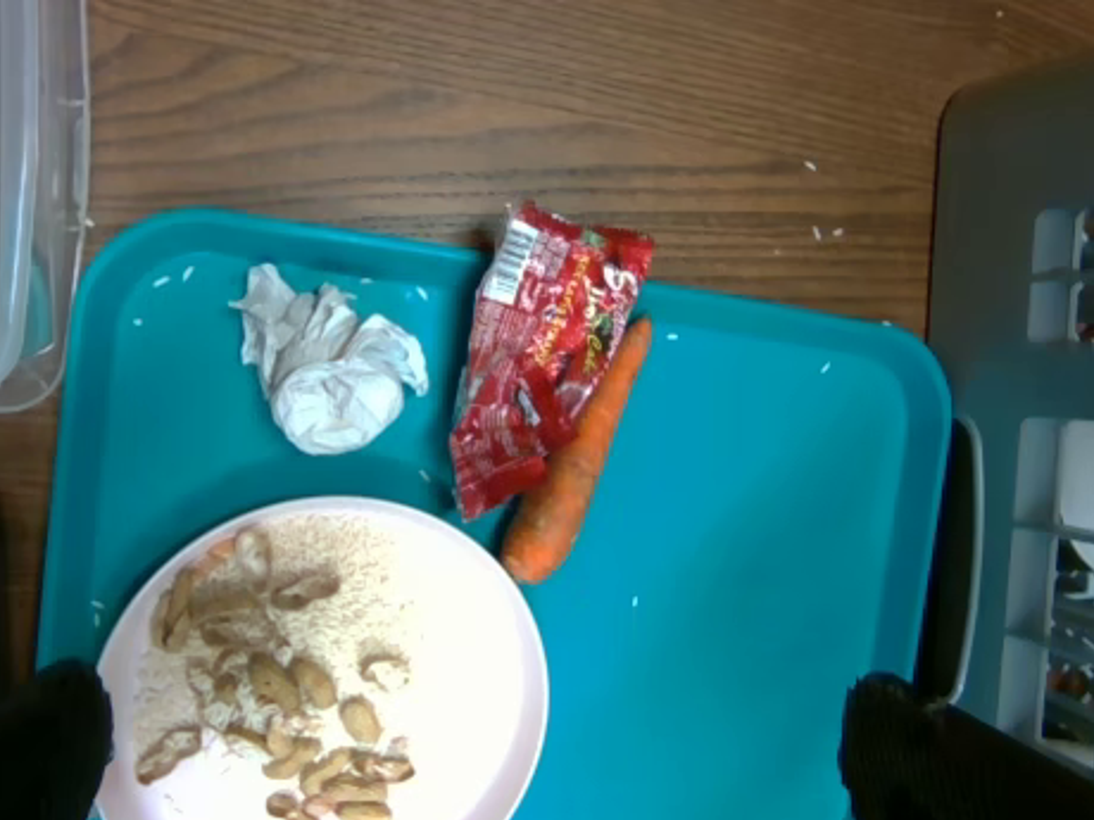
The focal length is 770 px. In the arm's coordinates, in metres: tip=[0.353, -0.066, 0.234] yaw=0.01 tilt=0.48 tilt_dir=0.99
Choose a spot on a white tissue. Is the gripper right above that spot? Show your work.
White tissue: pixel (336, 364)
Where the gripper would land: (315, 473)
Gap right in the picture ≈ 0.006 m
Gap up in the picture ≈ 0.045 m
Picture right, in the arm's axes = (cos(yaw), sin(yaw)) = (cos(0.01), sin(0.01)) = (1.000, 0.010)
Picture up, in the arm's axes = (-sin(yaw), cos(yaw)) = (-0.010, 1.000)
Move = gap right × picture right + gap up × picture up = 0.006 × (1.000, 0.010) + 0.045 × (-0.010, 1.000) = (0.006, 0.045) m
Goal = tip + move = (0.353, -0.066) + (0.006, 0.045) = (0.359, -0.021) m
Length of the move = √(0.006² + 0.045²) = 0.045 m
Lined up (within 0.02 m)? 0.045 ≥ 0.02, so no
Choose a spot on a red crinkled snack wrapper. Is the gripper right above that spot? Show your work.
Red crinkled snack wrapper: pixel (562, 281)
Where the gripper would land: (315, 473)
Gap right in the picture ≈ 0.098 m
Gap up in the picture ≈ 0.081 m
Picture right, in the arm's axes = (cos(yaw), sin(yaw)) = (cos(0.01), sin(0.01)) = (1.000, 0.010)
Picture up, in the arm's axes = (-sin(yaw), cos(yaw)) = (-0.010, 1.000)
Move = gap right × picture right + gap up × picture up = 0.098 × (1.000, 0.010) + 0.081 × (-0.010, 1.000) = (0.097, 0.082) m
Goal = tip + move = (0.353, -0.066) + (0.097, 0.082) = (0.450, 0.016) m
Length of the move = √(0.097² + 0.082²) = 0.127 m
Lined up (within 0.02 m)? 0.127 ≥ 0.02, so no
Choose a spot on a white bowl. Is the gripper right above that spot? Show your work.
White bowl: pixel (172, 816)
Where the gripper would land: (315, 473)
Gap right in the picture ≈ -0.059 m
Gap up in the picture ≈ -0.140 m
Picture right, in the arm's axes = (cos(yaw), sin(yaw)) = (cos(0.01), sin(0.01)) = (1.000, 0.010)
Picture up, in the arm's axes = (-sin(yaw), cos(yaw)) = (-0.010, 1.000)
Move = gap right × picture right + gap up × picture up = -0.059 × (1.000, 0.010) + (-0.140) × (-0.010, 1.000) = (-0.058, -0.141) m
Goal = tip + move = (0.353, -0.066) + (-0.058, -0.141) = (0.295, -0.207) m
Length of the move = √((-0.058)² + (-0.141)²) = 0.152 m
Lined up (within 0.02 m)? 0.152 ≥ 0.02, so no
